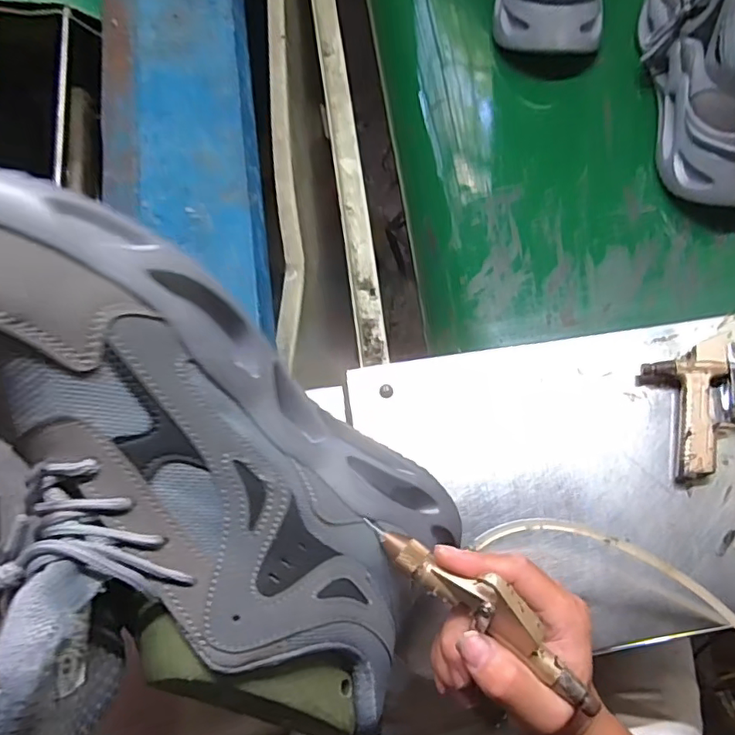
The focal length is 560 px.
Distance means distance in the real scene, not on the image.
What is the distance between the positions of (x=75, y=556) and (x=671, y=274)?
47.2cm

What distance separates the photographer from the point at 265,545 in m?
0.244

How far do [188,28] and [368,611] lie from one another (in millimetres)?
614

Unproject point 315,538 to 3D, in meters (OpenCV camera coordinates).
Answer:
(-0.022, 0.082, 0.260)

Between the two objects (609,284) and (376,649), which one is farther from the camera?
(609,284)

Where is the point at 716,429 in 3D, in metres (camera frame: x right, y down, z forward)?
(0.263, 0.047, 0.383)

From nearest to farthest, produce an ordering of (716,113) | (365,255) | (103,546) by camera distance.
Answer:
(103,546), (716,113), (365,255)

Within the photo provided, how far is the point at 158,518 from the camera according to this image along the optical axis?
228mm

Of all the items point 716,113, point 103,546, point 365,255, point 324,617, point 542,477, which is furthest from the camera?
point 365,255

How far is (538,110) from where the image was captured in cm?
58.3

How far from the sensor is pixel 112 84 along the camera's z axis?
0.625m

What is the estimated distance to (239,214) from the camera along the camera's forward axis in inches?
21.54

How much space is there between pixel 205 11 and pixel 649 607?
0.694m

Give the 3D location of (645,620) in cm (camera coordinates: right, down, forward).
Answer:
(19.7, 18.0, 34.9)

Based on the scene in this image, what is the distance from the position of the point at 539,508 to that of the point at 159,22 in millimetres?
601

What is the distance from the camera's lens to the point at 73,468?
0.225 meters

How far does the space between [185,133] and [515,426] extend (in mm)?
412

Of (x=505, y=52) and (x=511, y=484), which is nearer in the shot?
(x=511, y=484)

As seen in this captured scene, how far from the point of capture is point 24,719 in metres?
0.171

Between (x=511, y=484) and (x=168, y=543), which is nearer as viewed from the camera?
(x=168, y=543)

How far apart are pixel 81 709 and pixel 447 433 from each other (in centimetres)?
27.9

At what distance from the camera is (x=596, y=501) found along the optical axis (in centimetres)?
38.2

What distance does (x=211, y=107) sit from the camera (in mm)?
607
